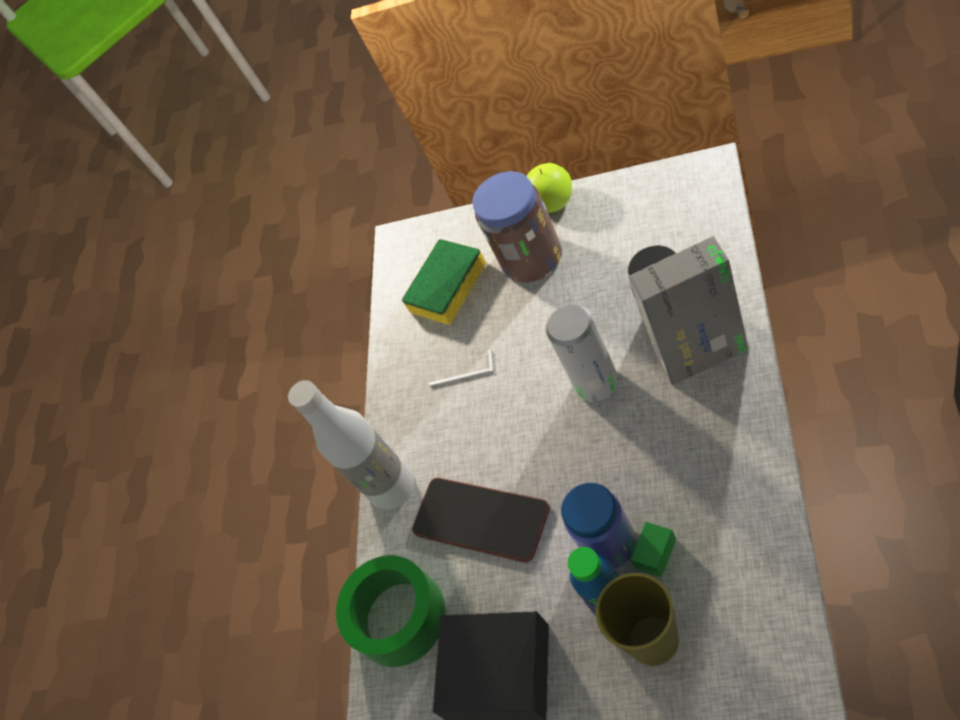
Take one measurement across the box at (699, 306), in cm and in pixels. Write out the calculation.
Physical size ~ 10.0 cm
Edge pixels: (648, 331), (735, 290)
Size in the image = sqrt((735 - 648)**2 + (331 - 290)**2) = 96 px
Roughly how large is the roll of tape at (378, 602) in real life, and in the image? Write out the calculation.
Physical size ~ 11.7 cm
Edge pixels: (347, 580), (435, 641)
Size in the image = sqrt((435 - 347)**2 + (641 - 580)**2) = 107 px
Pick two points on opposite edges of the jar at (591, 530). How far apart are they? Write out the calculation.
Physical size ~ 5.7 cm
Edge pixels: (575, 541), (622, 510)
Size in the image = sqrt((622 - 575)**2 + (541 - 510)**2) = 56 px
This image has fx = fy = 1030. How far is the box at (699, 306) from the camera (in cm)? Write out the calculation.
Distance = focal length * physical size / size in the image = 1030 * 10.0 / 96 = 107.3 cm
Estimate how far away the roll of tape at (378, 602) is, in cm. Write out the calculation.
Distance = focal length * physical size / size in the image = 1030 * 11.7 / 107 = 112.6 cm
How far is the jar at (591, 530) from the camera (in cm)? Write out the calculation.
Distance = focal length * physical size / size in the image = 1030 * 5.7 / 56 = 104.8 cm
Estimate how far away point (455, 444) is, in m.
1.227
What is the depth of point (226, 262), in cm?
272.4
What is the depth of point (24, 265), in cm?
299.8
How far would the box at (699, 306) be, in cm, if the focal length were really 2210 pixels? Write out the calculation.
Distance = focal length * physical size / size in the image = 2210 * 10.0 / 96 = 230.2 cm
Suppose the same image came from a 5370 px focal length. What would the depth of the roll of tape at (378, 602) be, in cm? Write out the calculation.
Distance = focal length * physical size / size in the image = 5370 * 11.7 / 107 = 587.2 cm
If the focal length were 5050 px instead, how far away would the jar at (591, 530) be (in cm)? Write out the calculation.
Distance = focal length * physical size / size in the image = 5050 * 5.7 / 56 = 514.0 cm
